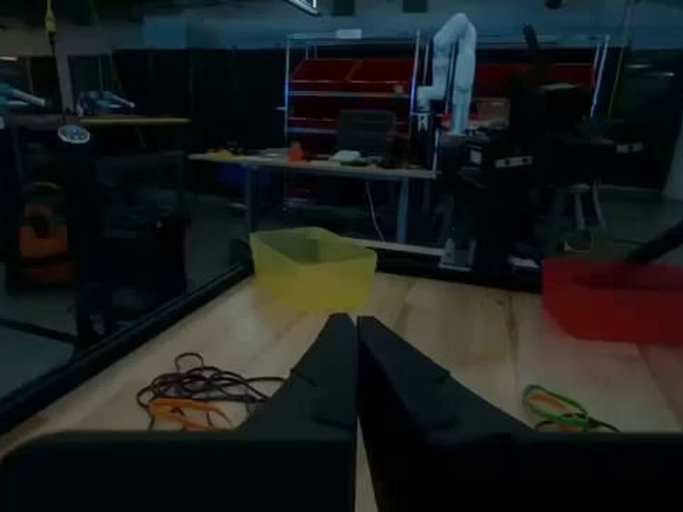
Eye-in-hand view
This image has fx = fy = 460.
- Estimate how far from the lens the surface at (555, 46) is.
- ~383 cm.
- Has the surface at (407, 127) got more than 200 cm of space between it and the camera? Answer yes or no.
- Yes.
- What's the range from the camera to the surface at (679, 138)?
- ~413 cm.
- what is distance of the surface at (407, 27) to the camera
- ~380 cm.
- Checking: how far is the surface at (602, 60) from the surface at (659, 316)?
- ~412 cm.
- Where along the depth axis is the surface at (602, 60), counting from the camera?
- ~387 cm.
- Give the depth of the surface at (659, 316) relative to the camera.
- ~55 cm.
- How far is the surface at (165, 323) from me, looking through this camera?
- ~54 cm.
